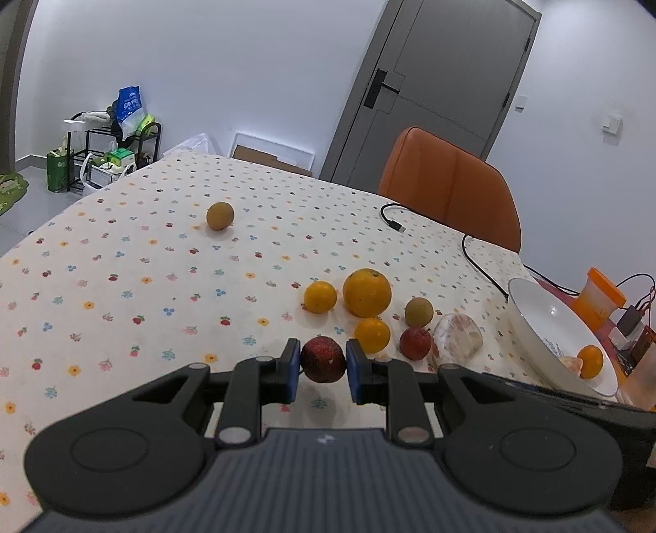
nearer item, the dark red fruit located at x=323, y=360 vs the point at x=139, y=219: dark red fruit located at x=323, y=360
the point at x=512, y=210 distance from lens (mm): 695
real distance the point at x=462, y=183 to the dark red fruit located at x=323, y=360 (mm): 701
